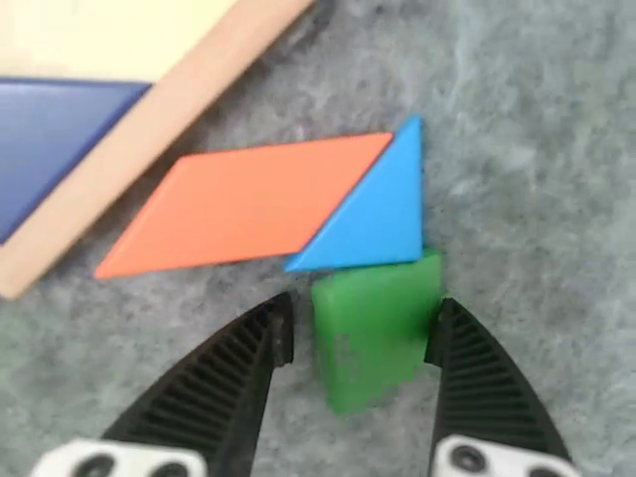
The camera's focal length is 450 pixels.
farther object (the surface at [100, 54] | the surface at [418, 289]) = surface at [418, 289]
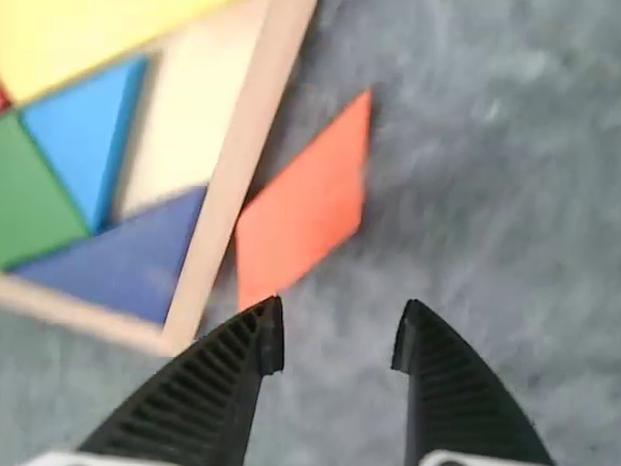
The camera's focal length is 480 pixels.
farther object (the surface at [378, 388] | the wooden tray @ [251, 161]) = surface at [378, 388]
